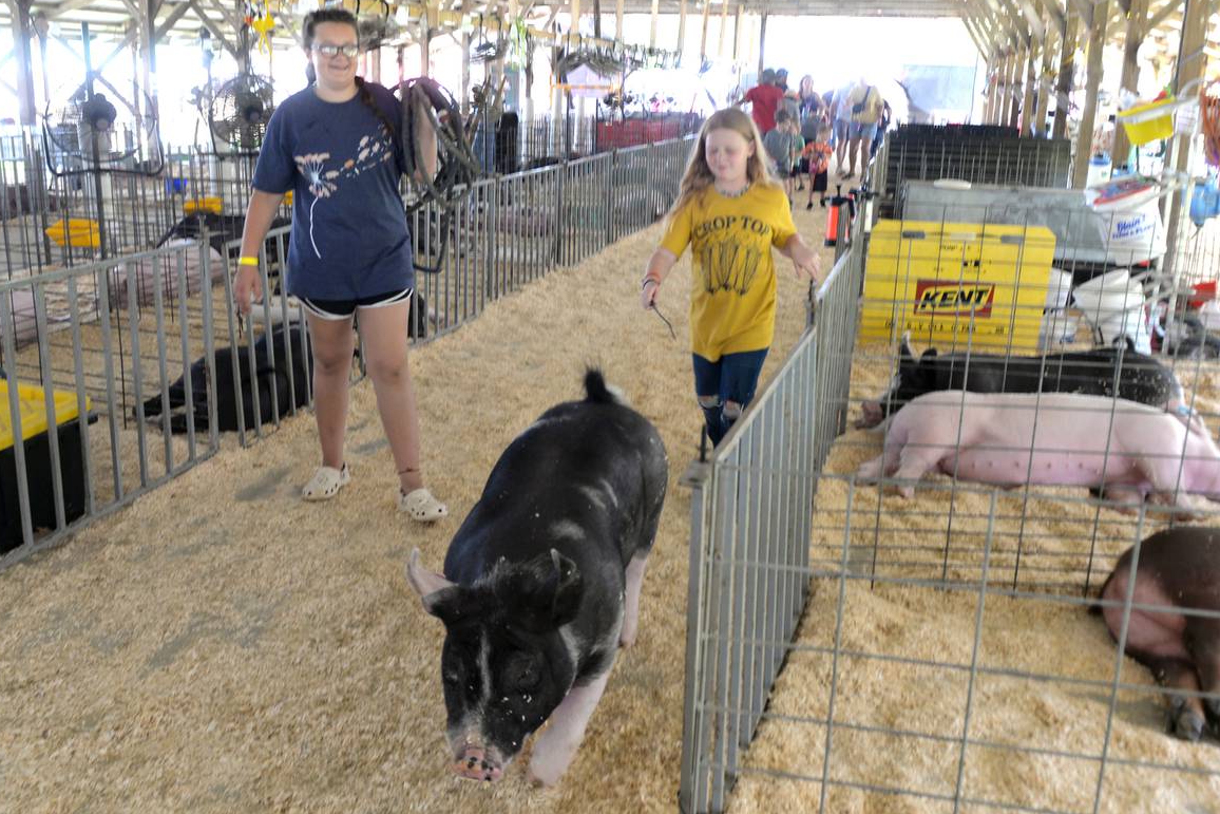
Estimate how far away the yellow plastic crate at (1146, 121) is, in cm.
564.5
